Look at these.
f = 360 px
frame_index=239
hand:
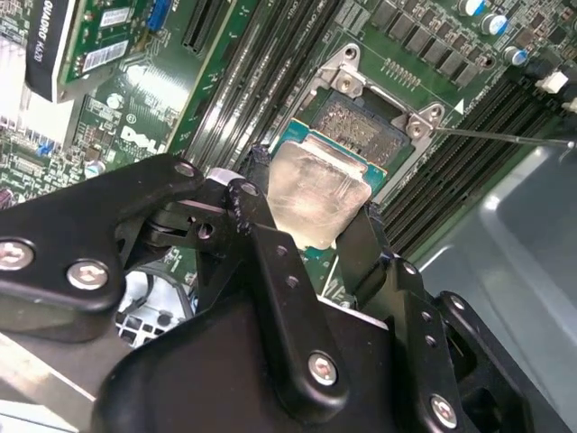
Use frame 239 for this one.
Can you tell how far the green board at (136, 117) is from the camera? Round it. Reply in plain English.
I'd estimate 19 cm.

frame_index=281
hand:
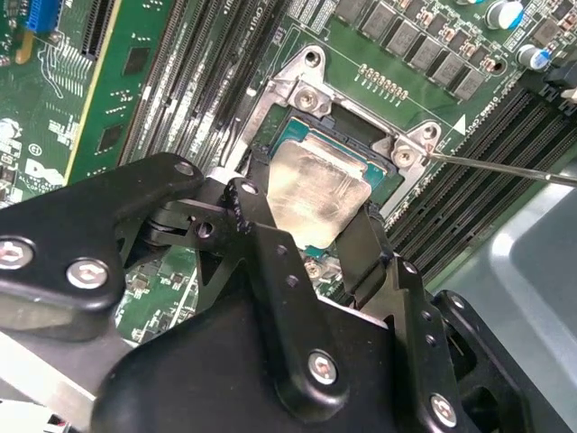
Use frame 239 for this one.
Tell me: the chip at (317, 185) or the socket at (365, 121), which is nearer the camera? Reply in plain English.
The closer one is the chip.

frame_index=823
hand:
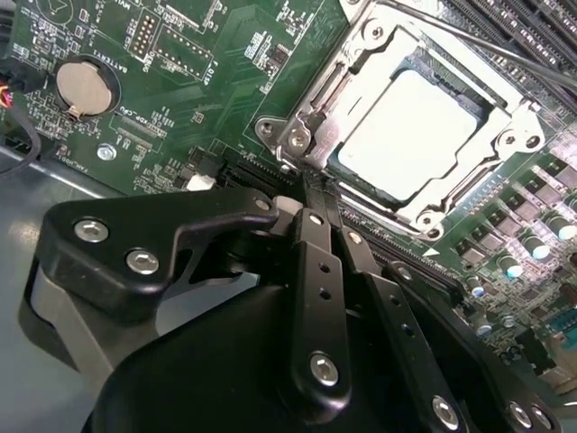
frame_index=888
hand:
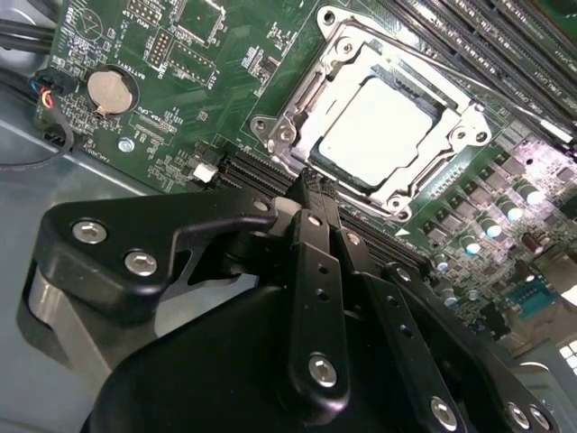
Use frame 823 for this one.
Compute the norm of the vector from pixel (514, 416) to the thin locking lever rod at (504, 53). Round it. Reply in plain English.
Looks like 12 cm.

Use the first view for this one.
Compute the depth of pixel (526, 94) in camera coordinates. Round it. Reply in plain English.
Close to 18 cm.

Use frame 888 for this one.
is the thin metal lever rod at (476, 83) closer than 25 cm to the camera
Yes.

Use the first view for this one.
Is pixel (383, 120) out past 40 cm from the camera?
No.

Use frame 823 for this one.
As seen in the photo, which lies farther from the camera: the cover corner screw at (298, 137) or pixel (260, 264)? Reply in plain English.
The cover corner screw at (298, 137), it's more distant.

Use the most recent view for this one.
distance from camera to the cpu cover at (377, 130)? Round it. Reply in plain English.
Its depth is about 17 cm.

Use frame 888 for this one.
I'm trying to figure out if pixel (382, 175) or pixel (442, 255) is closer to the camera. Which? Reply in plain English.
Pixel (382, 175) is closer.

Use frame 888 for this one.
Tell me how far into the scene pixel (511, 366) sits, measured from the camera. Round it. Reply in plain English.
Somewhere near 22 cm.

